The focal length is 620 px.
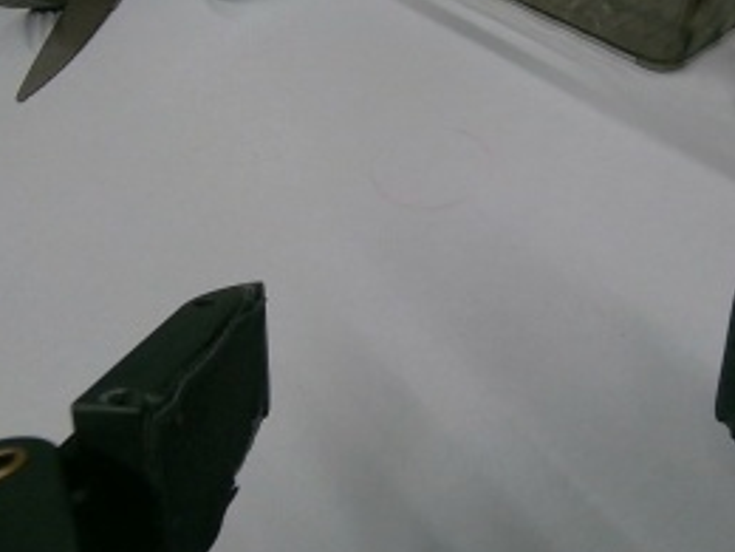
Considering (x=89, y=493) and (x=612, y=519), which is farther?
(x=612, y=519)

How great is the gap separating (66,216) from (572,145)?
6.47 inches

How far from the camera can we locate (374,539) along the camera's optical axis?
0.415ft

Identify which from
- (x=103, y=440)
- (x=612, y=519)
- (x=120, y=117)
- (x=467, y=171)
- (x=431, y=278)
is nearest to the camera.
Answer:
(x=103, y=440)

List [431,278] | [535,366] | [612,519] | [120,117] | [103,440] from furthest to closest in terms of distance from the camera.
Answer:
[120,117] > [431,278] > [535,366] > [612,519] > [103,440]

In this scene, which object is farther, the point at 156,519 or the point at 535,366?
the point at 535,366

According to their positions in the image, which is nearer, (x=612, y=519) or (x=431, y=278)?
(x=612, y=519)

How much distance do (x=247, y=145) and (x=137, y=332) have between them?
0.078 metres

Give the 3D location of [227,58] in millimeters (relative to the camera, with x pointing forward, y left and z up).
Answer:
(256, 56, 89)

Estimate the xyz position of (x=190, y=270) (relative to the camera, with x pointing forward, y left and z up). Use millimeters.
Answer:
(184, 50, 2)

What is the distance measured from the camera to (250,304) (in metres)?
0.090

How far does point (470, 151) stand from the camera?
0.198 meters

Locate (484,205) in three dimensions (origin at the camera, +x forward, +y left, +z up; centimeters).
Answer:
(18.2, -3.5, 2.1)

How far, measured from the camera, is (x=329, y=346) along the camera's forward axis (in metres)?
0.159

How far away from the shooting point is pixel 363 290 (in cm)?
16.9

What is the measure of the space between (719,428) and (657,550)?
1.24 inches

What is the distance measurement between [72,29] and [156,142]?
0.339ft

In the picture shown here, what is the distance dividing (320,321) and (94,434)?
10.0 centimetres

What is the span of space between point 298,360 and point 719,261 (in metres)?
0.114

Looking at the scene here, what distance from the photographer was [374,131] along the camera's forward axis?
0.695 feet

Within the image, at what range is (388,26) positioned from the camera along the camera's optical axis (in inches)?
10.03

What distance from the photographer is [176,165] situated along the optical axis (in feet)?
0.709

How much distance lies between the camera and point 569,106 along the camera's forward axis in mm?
205
